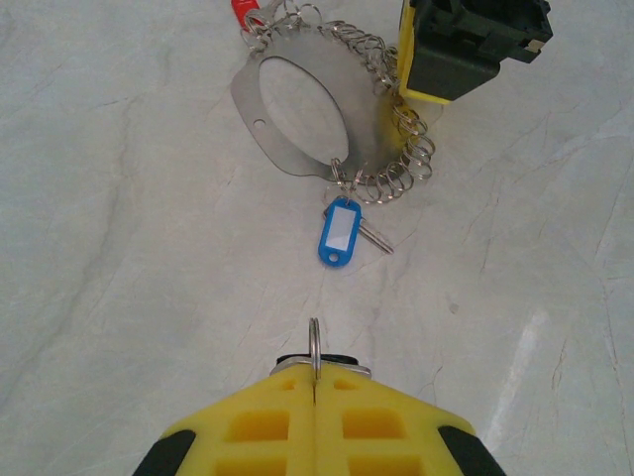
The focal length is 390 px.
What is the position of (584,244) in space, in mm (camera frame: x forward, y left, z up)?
(264, -187, -4)

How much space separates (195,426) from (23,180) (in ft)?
0.895

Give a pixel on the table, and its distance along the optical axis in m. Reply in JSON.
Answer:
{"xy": [119, 248], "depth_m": 0.245}

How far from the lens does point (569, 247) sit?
26.2cm

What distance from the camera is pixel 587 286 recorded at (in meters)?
0.252

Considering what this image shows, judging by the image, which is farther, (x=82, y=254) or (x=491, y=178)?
(x=491, y=178)

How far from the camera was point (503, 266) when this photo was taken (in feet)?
0.833

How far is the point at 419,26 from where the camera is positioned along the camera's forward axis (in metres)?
0.223

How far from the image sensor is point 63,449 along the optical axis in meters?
0.200

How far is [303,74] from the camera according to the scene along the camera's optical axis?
31.1 cm

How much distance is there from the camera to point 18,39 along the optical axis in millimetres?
311

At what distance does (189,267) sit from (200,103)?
0.431ft

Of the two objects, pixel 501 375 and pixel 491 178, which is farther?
pixel 491 178

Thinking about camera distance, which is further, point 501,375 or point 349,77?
point 349,77

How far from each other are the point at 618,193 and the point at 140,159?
34.6 centimetres

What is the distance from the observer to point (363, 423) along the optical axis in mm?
72

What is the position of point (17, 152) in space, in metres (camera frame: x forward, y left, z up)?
(0.269, 0.206, 0.061)

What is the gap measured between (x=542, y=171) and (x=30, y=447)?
36.5 cm

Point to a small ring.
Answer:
[314, 342]
